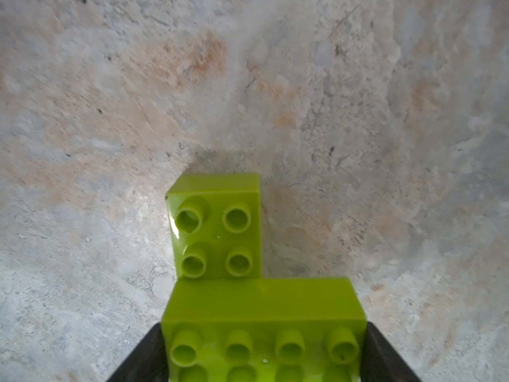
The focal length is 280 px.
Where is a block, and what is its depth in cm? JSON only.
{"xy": [257, 337], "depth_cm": 8.5}
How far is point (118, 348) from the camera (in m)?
0.138
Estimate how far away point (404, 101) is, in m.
0.104
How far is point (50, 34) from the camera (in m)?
0.098
